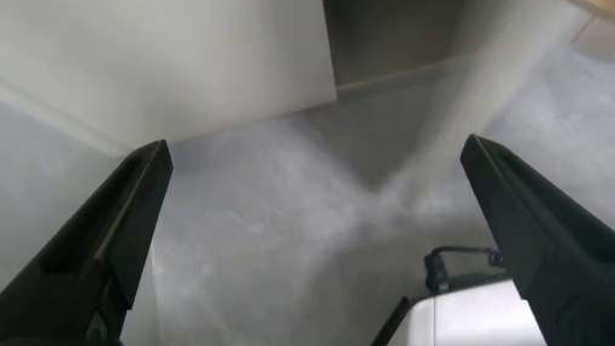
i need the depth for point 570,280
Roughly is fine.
About 8 cm from the camera.
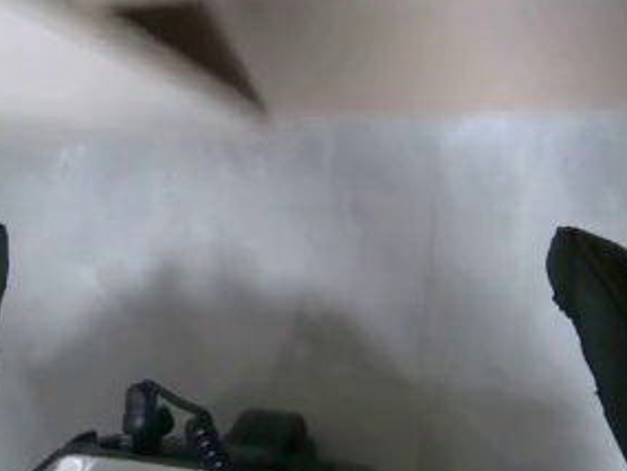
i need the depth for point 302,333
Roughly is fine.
About 70 cm from the camera.
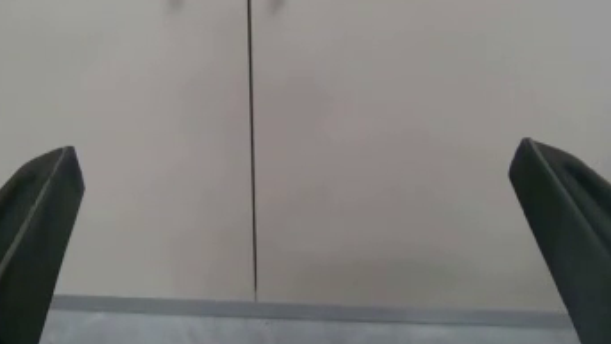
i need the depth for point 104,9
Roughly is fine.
About 43 cm from the camera.
